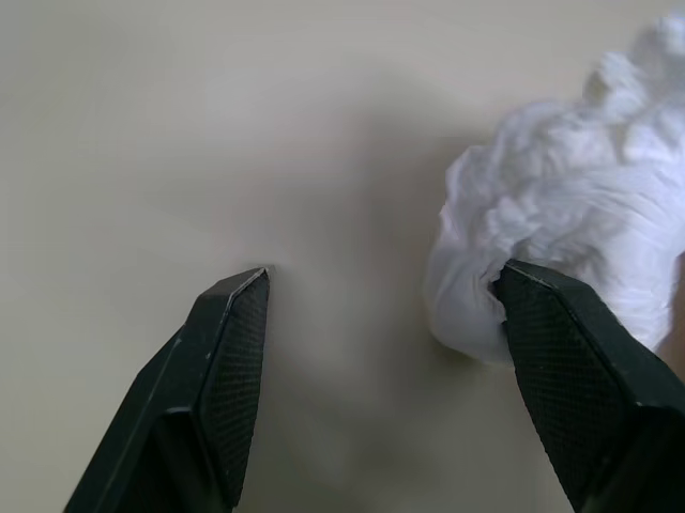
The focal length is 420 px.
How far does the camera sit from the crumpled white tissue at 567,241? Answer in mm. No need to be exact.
87
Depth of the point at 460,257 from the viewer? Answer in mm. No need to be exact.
92
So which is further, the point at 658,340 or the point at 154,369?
point at 658,340
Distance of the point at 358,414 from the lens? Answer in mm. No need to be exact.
99
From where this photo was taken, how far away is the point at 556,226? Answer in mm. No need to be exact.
87
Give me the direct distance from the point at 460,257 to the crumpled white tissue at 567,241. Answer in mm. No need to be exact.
22
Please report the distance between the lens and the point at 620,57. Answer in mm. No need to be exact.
91
